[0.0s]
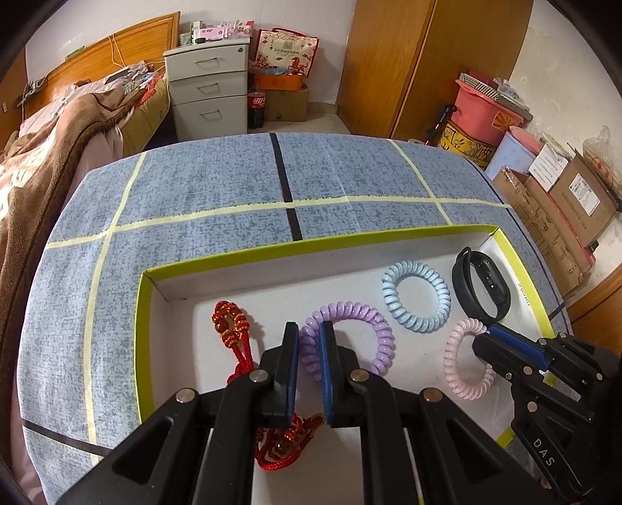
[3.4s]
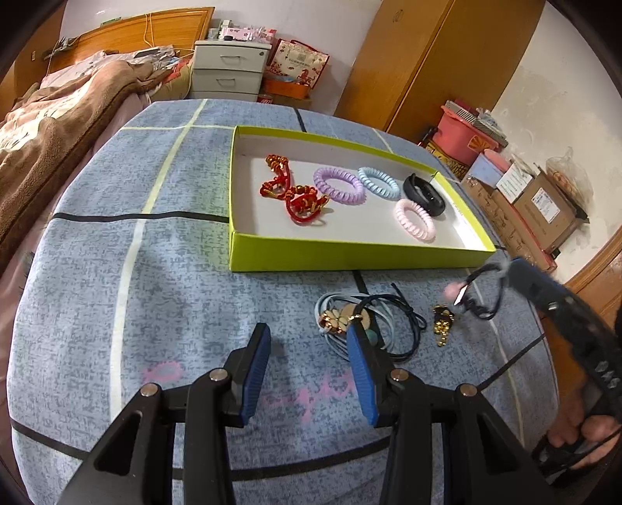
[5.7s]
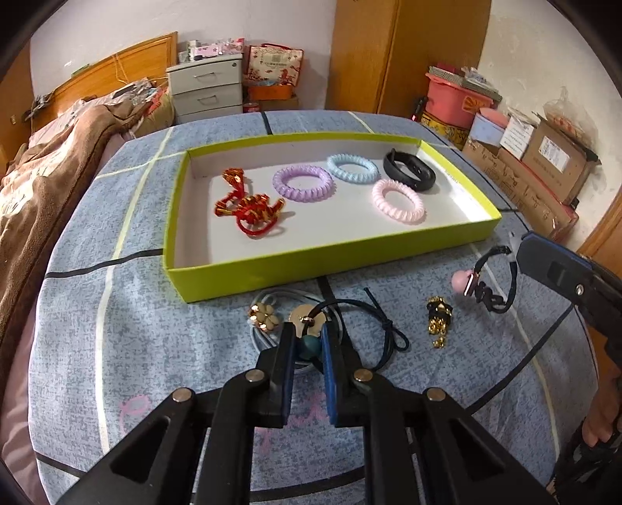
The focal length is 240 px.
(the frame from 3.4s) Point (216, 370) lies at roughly 3.0 inches from the camera.
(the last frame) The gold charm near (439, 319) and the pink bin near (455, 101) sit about 42.3 inches from each other.
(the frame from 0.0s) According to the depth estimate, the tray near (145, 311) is 3.9 inches from the camera.
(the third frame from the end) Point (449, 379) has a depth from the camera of 4.7 inches.
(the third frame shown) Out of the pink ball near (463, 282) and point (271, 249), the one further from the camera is point (271, 249).
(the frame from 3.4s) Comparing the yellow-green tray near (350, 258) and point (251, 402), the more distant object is the yellow-green tray near (350, 258).
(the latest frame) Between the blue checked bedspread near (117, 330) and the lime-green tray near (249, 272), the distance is 3.9 inches.
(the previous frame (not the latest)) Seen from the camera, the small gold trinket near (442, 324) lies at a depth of 6.4 inches.
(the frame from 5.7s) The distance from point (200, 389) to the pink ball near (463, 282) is 6.6 inches.
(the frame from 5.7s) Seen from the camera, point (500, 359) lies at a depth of 4.8 inches.
